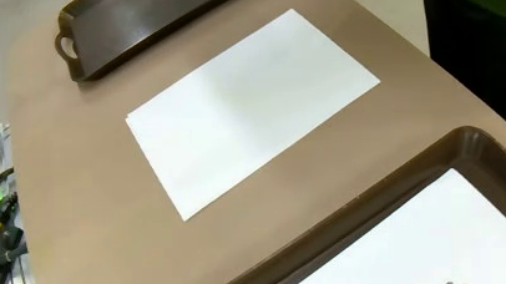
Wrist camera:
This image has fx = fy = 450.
How long is the paper @ x=252, y=101 physically? Report lengths in inches. Roughly is fine. Answer in a sentence. Answer: It's 12 in long.
Range to the paper @ x=252, y=101? Report lengths in inches. Roughly is fine. Answer in a sentence. Answer: It's roughly 23 in from the lens.
